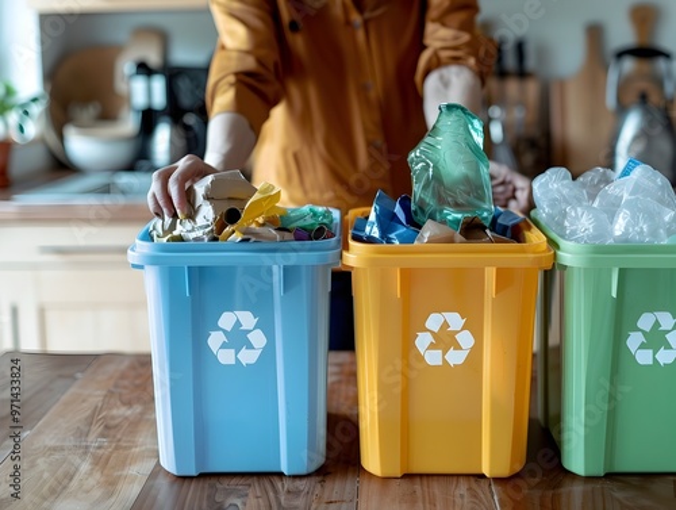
Operator: How about the plastic wrapper seen at (x=452, y=171), does it exceed 4.4 centimetres across? Return a boolean.
Robot: True
Operator: Is the breadth of the yellow recycling bin seen at (x=445, y=352) smaller than 10 centimetres? Return a boolean.
Robot: False
Operator: I need to know which of the kitchen sink seen at (x=92, y=188) and the yellow plastic piece seen at (x=257, y=209) is farther from the camera.
Robot: The kitchen sink.
